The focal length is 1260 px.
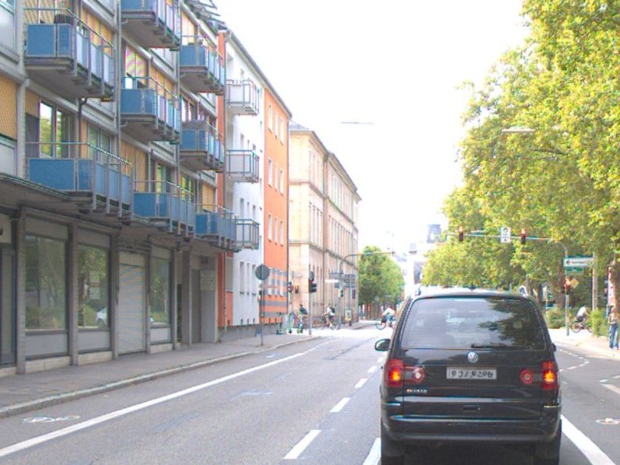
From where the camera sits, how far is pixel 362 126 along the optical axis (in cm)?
5183

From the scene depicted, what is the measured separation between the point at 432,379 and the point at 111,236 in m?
25.6

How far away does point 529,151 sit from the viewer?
208 ft

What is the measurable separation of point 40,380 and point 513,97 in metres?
38.1

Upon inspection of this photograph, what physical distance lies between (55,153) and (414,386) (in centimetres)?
2110

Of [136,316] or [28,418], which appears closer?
[28,418]

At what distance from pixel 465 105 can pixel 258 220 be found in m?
11.7

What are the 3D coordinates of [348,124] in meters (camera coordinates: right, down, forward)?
(1.59, -4.22, 51.87)

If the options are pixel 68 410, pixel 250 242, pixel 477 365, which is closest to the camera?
pixel 477 365

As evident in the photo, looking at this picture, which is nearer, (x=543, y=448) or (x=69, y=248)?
(x=543, y=448)

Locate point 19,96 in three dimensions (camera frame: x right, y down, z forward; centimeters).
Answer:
(-622, -276, 2828)

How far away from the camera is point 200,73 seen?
4462 cm

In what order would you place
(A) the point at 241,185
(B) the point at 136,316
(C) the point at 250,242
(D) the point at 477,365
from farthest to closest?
(A) the point at 241,185 → (C) the point at 250,242 → (B) the point at 136,316 → (D) the point at 477,365

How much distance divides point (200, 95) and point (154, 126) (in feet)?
38.3

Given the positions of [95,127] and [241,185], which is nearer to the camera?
[95,127]

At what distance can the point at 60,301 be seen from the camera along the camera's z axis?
31.9 meters

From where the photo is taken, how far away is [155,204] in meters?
36.3

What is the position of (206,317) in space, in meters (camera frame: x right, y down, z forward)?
(-4.15, 3.32, 51.76)

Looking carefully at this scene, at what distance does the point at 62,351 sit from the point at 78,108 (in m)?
5.81

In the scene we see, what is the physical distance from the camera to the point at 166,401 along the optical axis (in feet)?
74.0

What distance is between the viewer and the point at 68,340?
31722mm

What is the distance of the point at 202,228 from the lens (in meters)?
44.2

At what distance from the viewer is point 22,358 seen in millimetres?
28037
